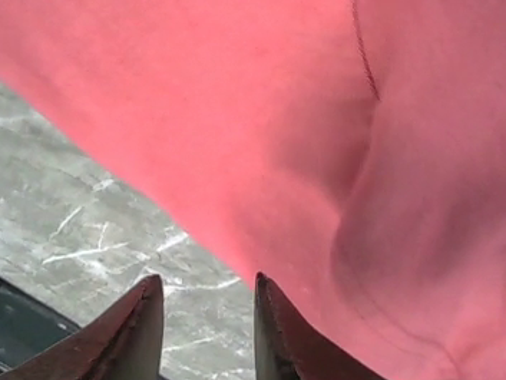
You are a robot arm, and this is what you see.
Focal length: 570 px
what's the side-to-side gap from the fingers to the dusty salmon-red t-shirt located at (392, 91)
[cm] Right by 5.3 cm
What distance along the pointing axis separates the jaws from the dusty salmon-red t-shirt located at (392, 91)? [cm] Approximately 5.3 cm
